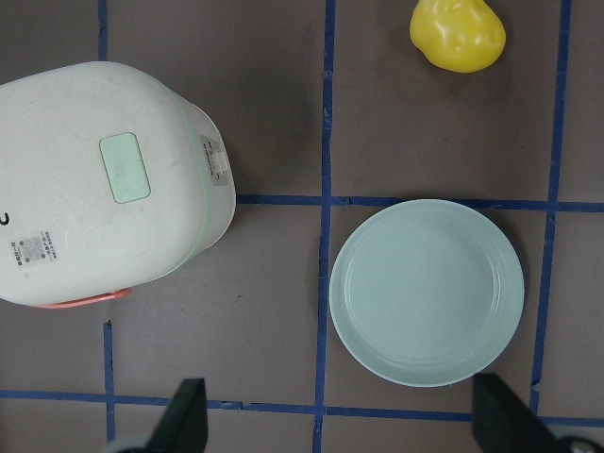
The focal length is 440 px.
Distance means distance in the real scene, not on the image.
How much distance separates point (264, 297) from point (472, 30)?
34.2cm

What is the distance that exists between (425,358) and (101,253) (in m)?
0.351

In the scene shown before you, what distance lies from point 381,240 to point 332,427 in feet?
0.750

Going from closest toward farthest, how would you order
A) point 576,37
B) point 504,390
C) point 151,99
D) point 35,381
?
point 504,390
point 151,99
point 576,37
point 35,381

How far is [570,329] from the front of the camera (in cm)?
47.7

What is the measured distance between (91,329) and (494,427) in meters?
0.492

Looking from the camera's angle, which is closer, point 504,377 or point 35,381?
point 504,377

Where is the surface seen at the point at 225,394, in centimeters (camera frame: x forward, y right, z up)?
(50.8, -9.6, -19.9)

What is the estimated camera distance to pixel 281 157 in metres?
0.474

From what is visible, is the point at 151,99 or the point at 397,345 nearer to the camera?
the point at 151,99

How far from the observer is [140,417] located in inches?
20.39

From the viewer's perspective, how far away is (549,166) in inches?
18.08

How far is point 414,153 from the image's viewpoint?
466 mm

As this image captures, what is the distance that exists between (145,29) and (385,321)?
1.343ft

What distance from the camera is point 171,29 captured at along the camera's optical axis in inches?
18.36

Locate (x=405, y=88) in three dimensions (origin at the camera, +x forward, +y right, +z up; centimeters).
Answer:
(45.8, 10.3, 14.2)

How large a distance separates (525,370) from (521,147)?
9.67 inches

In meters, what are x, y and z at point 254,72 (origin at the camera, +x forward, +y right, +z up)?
(0.466, -0.057, 0.162)

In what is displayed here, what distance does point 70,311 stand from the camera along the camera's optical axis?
20.01 inches

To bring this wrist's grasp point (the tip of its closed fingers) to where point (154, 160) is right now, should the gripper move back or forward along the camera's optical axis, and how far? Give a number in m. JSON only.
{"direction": "forward", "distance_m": 0.137}

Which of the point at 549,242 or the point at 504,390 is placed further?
the point at 549,242

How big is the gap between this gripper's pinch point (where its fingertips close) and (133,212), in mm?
202

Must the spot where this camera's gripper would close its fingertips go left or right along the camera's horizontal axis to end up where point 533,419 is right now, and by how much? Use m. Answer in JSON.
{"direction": "right", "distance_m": 0.050}

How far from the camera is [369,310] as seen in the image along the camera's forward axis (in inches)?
18.83

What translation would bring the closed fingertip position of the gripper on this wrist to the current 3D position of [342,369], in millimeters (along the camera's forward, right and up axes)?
(337, 28, -106)

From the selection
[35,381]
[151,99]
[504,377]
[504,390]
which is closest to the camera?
[504,390]

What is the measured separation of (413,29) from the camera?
425 millimetres
